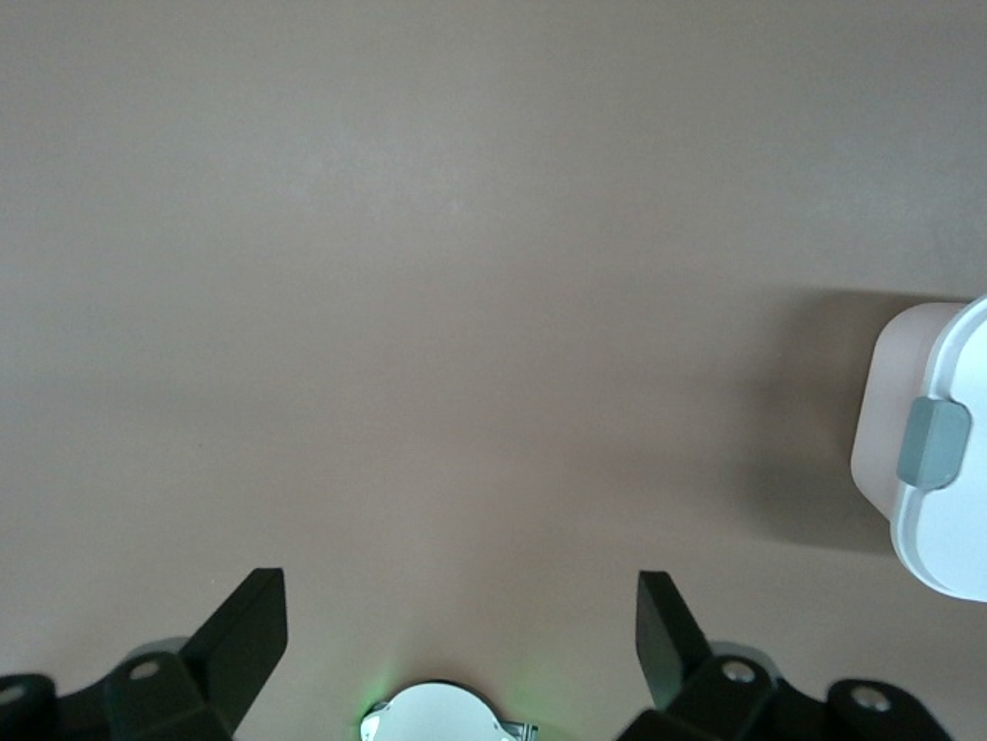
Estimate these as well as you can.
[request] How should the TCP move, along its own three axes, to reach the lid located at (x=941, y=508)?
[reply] Right 13.1 in / down 2.2 in / forward 10.4 in
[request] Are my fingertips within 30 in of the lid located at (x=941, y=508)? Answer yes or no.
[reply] Yes
